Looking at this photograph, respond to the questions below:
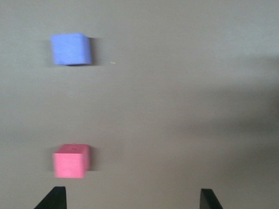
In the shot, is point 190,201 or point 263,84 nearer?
point 263,84

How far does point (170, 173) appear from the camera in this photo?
56.5 cm

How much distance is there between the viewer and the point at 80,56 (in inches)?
18.44

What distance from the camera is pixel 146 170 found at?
22.22 inches

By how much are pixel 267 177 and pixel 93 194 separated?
1.483ft

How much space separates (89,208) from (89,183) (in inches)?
2.90

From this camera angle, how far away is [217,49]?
1.695 ft

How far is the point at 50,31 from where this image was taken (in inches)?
20.33

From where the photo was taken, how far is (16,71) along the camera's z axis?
53.1cm

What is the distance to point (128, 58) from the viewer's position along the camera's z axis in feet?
1.716

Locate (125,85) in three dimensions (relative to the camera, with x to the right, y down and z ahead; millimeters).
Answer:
(-33, -43, 533)

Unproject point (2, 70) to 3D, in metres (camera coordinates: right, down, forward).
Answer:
(-0.312, -0.076, 0.531)

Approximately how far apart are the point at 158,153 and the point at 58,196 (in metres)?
0.437

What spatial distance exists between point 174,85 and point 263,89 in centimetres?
21.4

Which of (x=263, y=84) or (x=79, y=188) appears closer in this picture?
(x=263, y=84)

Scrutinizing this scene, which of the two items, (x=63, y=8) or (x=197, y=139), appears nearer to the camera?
(x=63, y=8)

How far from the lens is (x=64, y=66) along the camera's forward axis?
1.732 feet
